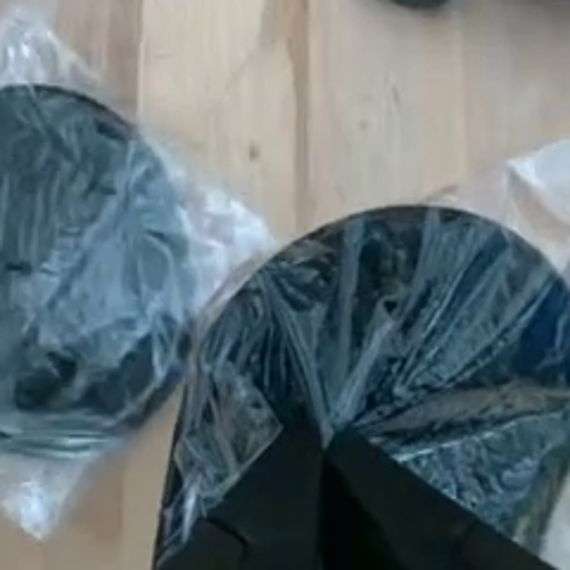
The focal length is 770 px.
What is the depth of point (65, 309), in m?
0.191
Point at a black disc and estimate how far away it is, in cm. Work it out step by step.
Location: (34, 224)
Edge pixels: (10, 85), (68, 456)
Size in the image = sqrt((68 - 10)^2 + (456 - 85)^2) = 376 px
Real size: about 10.0 cm
Distance from the camera = focal length * real size / size in the image = 770 * 10.0 / 376 = 20.5 cm
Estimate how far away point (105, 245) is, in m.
0.198
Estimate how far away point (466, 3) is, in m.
0.227
